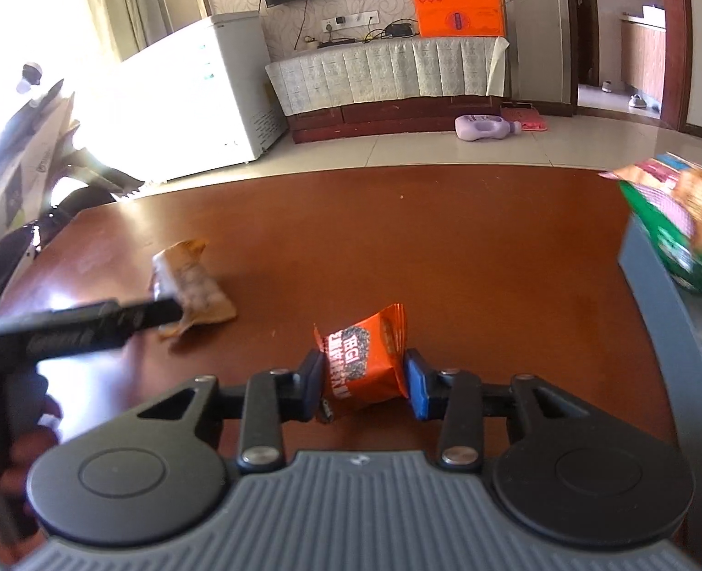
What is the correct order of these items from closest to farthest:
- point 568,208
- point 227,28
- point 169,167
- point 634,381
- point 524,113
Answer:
point 634,381
point 568,208
point 227,28
point 524,113
point 169,167

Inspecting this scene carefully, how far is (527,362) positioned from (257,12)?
2.271m

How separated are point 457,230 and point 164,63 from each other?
1916 millimetres

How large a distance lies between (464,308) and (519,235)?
0.085 m

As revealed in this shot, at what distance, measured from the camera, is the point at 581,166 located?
114.3cm

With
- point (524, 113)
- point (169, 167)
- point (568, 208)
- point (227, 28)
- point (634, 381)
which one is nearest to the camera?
point (634, 381)

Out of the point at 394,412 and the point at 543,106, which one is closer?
the point at 394,412

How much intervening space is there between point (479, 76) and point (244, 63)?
4.039ft

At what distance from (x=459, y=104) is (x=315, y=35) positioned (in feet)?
3.358

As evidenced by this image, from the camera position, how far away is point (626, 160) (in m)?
1.134

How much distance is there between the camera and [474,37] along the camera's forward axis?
1182mm

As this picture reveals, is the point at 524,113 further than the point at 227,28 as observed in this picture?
Yes

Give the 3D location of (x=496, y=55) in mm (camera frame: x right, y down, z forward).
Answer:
(666, -1060, 1195)

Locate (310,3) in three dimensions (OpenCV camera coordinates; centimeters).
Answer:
(-26.6, -169.9, 151.7)

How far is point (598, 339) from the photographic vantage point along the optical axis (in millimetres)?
158

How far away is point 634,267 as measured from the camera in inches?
6.63

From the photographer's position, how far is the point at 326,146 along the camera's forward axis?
172.4 cm

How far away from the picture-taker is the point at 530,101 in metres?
1.627

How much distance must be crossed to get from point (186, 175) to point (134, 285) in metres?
1.955

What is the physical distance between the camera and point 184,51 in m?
1.278

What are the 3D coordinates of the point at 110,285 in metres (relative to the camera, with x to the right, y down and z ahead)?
(-0.274, 0.003, 0.314)

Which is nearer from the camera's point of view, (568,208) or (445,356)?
(445,356)

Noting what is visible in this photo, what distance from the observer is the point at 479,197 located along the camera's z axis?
0.281 meters
